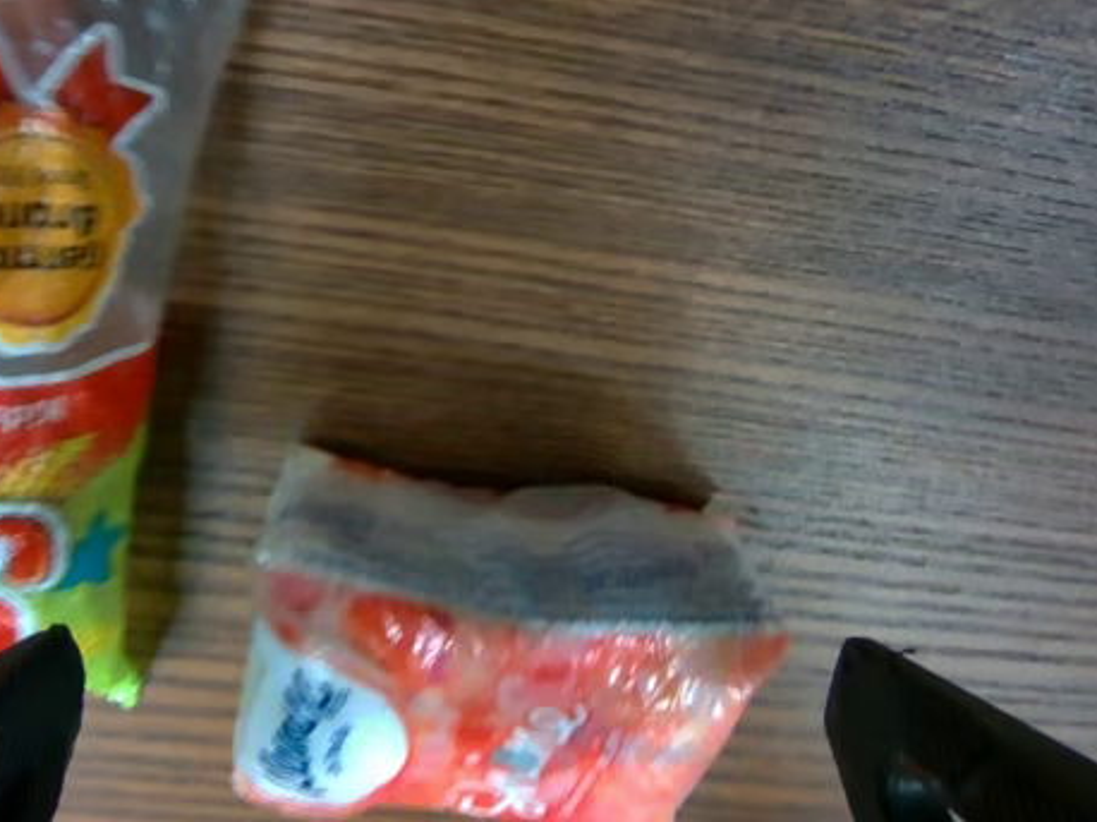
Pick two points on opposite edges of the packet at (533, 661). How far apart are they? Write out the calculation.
Real size: about 6.6 cm
Endpoints: (254, 625), (756, 690)
Size in pixels = sqrt((756 - 254)^2 + (690 - 625)^2) = 506 px
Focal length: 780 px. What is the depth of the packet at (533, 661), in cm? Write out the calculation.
Distance = focal length * real size / size in pixels = 780 * 6.6 / 506 = 10.2 cm
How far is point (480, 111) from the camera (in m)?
0.092
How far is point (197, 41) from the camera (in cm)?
8.0
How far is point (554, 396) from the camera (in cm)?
11.2
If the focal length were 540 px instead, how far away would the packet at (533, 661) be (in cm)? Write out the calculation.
Distance = focal length * real size / size in pixels = 540 * 6.6 / 506 = 7.0 cm
